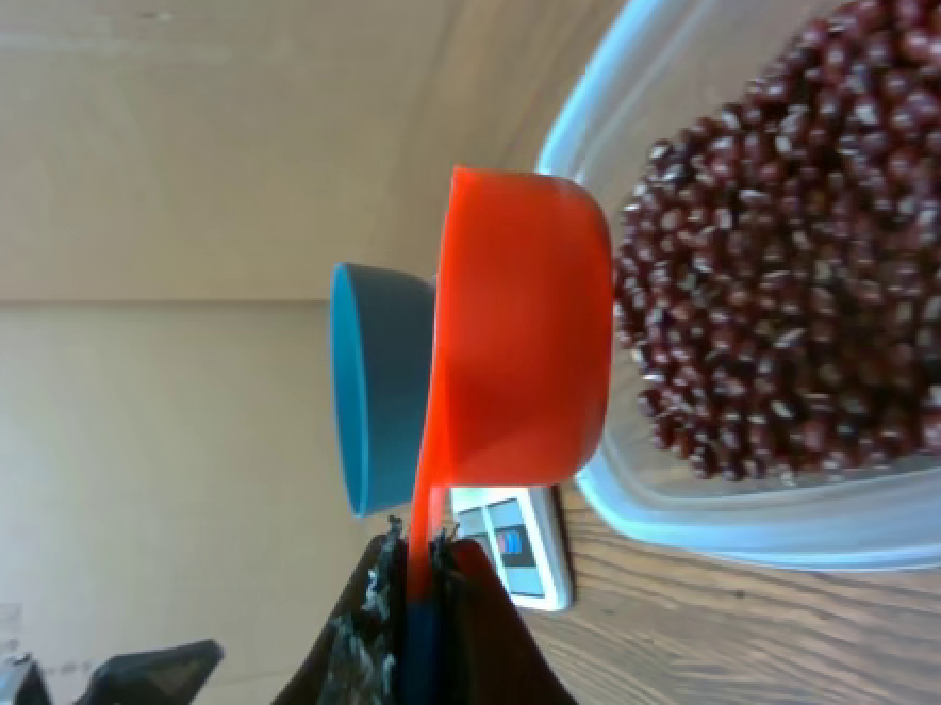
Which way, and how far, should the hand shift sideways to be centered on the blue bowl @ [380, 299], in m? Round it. My estimate is 0.04 metres to the left.
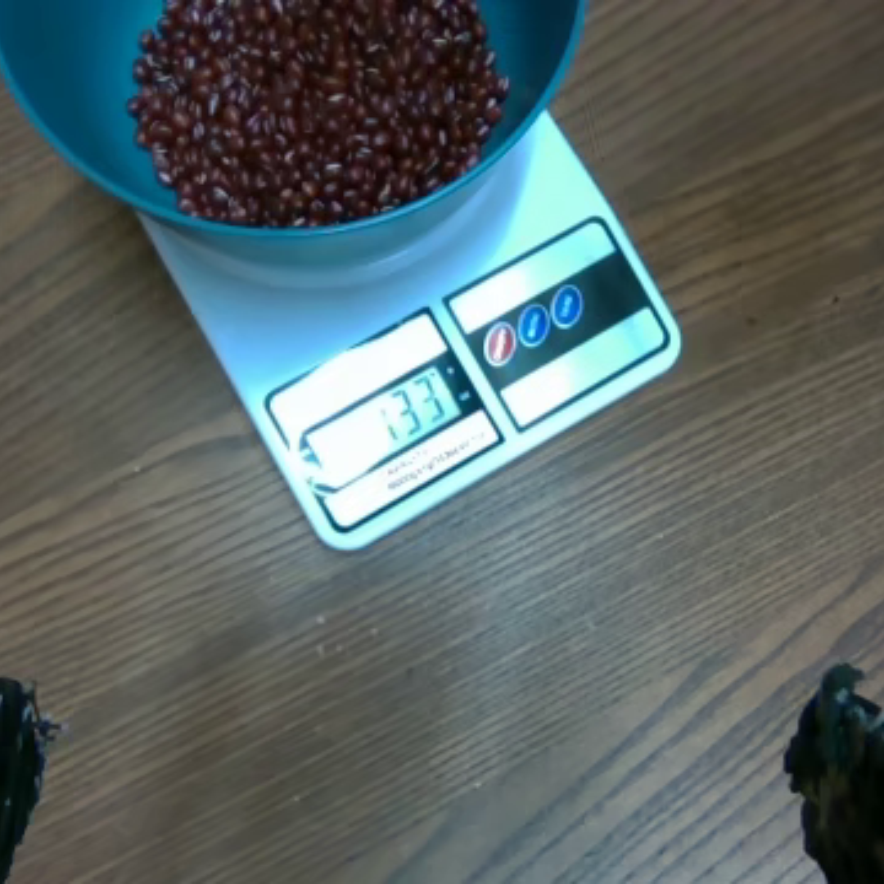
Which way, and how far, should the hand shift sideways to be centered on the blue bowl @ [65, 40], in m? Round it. My estimate is 0.11 metres to the left.
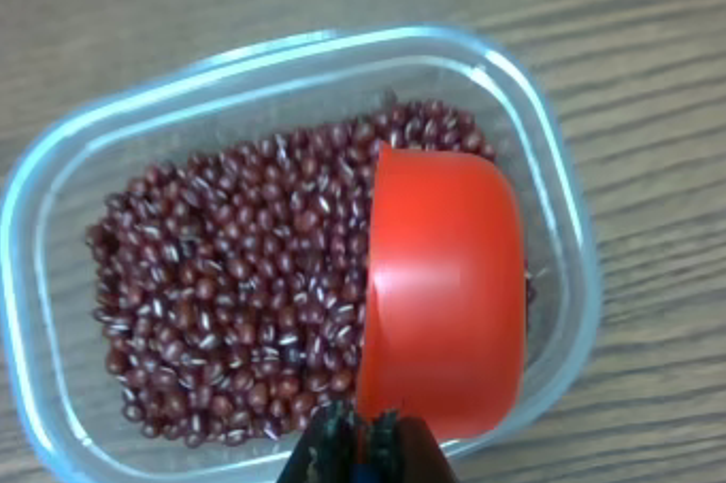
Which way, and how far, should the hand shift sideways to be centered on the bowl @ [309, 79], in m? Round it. My estimate is 0.02 metres to the left.
